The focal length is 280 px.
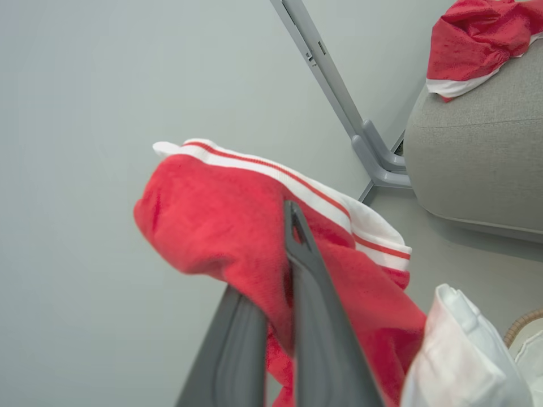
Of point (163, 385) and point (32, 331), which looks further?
point (163, 385)

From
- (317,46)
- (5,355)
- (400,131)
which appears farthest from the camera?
(400,131)

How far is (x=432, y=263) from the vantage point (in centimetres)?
62.4

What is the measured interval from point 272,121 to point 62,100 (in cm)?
37.3

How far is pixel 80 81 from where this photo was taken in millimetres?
388

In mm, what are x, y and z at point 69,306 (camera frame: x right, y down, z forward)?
(-308, 157, 418)

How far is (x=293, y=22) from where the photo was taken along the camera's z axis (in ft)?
1.98

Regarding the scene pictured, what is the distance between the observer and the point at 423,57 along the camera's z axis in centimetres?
87.9

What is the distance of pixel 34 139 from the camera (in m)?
0.37

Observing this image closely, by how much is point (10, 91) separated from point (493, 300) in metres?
0.84

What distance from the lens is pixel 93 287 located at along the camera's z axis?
17.14 inches

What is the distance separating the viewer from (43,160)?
37.6cm

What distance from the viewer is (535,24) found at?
0.38 meters

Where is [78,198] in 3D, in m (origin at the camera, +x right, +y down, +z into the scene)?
(-0.287, -0.007, 0.408)

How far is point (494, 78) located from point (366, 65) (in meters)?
0.39

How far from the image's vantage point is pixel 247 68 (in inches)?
21.60

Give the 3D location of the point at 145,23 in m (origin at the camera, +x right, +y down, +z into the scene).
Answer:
(-0.202, -0.289, 0.427)

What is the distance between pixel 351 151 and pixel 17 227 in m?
0.71

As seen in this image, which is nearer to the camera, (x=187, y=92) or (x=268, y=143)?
(x=187, y=92)

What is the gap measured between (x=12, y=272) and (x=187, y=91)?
378 mm

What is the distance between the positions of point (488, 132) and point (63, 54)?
0.62 metres

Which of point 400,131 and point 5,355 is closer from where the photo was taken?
point 5,355

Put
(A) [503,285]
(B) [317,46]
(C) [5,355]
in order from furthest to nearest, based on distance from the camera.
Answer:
(B) [317,46] → (A) [503,285] → (C) [5,355]
